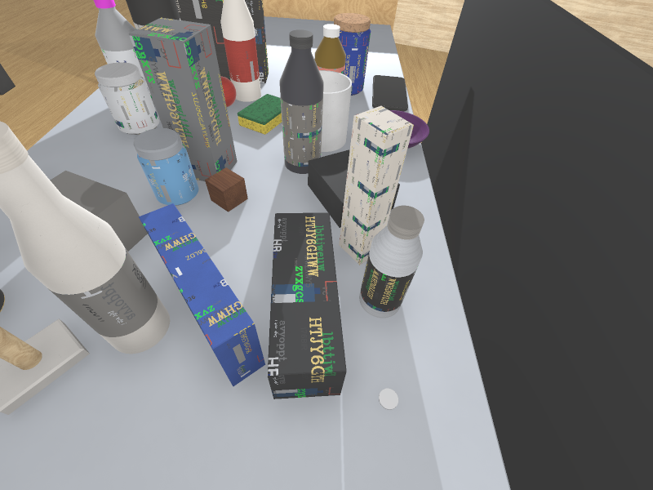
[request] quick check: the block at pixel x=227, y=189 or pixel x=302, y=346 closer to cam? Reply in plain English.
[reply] Looks like pixel x=302, y=346.
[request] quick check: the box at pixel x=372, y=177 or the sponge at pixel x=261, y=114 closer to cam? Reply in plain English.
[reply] Looks like the box.
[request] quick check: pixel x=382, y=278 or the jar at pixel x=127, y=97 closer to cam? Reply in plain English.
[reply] Looks like pixel x=382, y=278.
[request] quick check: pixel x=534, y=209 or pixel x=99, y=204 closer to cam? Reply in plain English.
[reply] Looks like pixel x=99, y=204.
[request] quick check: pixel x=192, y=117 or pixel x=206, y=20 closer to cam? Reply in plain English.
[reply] Looks like pixel x=192, y=117.
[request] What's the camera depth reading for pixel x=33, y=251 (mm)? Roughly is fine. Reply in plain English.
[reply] The camera is 217 mm from pixel x=33, y=251.
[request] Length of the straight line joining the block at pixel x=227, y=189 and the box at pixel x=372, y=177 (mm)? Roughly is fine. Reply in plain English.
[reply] Approximately 224 mm.
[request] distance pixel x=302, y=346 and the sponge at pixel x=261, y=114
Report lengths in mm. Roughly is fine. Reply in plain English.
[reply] ~480 mm
